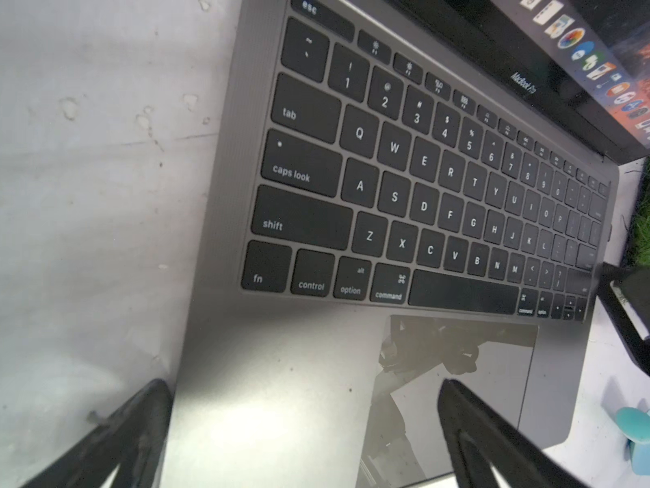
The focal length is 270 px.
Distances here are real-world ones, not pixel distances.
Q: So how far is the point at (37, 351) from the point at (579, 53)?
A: 24.9 centimetres
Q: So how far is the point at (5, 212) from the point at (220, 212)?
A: 5.6 centimetres
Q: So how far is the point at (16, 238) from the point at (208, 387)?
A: 7.0 centimetres
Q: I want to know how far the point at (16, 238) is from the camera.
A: 7.1 centimetres
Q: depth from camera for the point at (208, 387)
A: 9.3 centimetres
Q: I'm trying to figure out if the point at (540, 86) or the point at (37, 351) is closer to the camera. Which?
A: The point at (37, 351)
